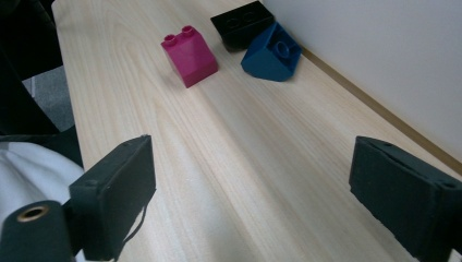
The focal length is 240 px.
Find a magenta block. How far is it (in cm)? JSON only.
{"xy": [193, 62], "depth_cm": 19.1}
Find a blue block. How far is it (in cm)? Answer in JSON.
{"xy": [271, 57], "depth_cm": 17.1}
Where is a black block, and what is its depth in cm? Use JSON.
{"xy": [240, 24], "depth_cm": 20.2}
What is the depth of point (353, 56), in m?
0.149
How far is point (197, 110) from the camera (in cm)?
18.6
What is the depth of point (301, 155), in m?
0.151
